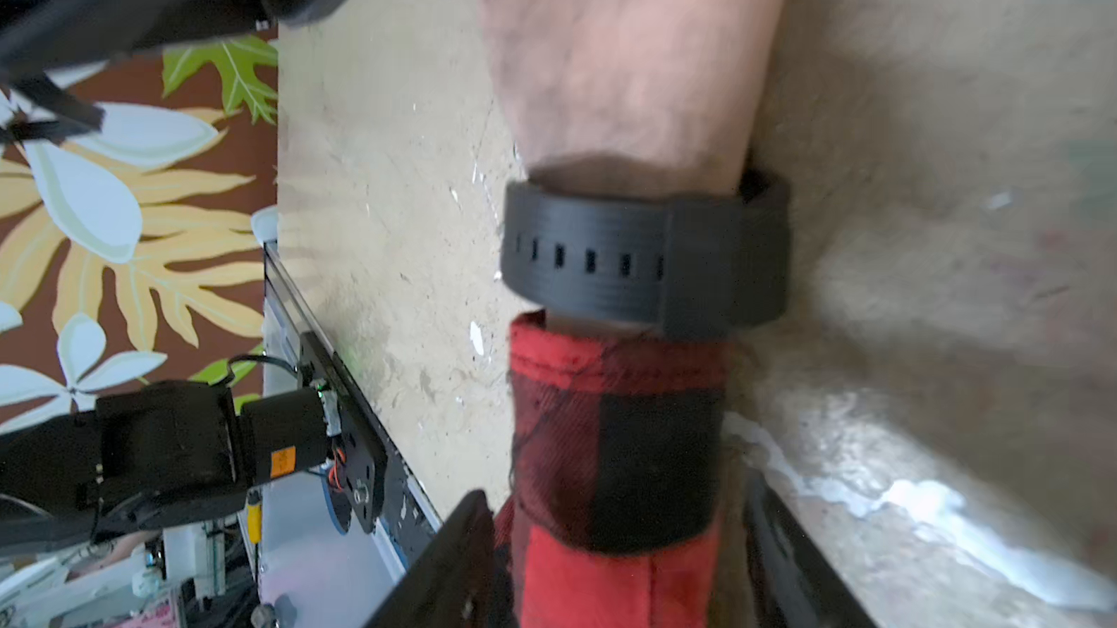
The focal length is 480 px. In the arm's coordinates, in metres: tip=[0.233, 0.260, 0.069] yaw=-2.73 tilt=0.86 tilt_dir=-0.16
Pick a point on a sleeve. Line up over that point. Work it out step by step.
Sleeve: pixel (615, 410)
Where the gripper would land: (630, 508)
Error right in the image ≈ -0.002 m
Error up in the image ≈ 0.020 m
Image right, in the arm's axes = (cos(yaw), sin(yaw)) = (cos(-2.73), sin(-2.73)) = (-0.916, -0.400)
Image up, in the arm's axes = (-sin(yaw), cos(yaw)) = (0.400, -0.916)
Move = error right · image right + error up · image up = -0.002 · (-0.916, -0.400) + 0.020 · (0.400, -0.916) = (0.010, -0.018) m
Target = tip + move = (0.233, 0.260) + (0.010, -0.018) = (0.243, 0.242) m
Distance to move = √(0.010² + (-0.018)²) = 0.021 m
Lined up before the move (within 0.02 m)? 0.021 ≥ 0.02, so no
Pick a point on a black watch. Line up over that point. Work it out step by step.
Black watch: pixel (644, 255)
Where the gripper would land: (630, 508)
Error right in the image ≈ 0.006 m
Error up in the image ≈ 0.050 m
Image right, in the arm's axes = (cos(yaw), sin(yaw)) = (cos(-2.73), sin(-2.73)) = (-0.916, -0.400)
Image up, in the arm's axes = (-sin(yaw), cos(yaw)) = (0.400, -0.916)
Move = error right · image right + error up · image up = 0.006 · (-0.916, -0.400) + 0.050 · (0.400, -0.916) = (0.015, -0.048) m
Target = tip + move = (0.233, 0.260) + (0.015, -0.048) = (0.248, 0.212) m
Distance to move = √(0.015² + (-0.048)²) = 0.050 m
Lined up before the move (within 0.02 m)? 0.050 ≥ 0.02, so no
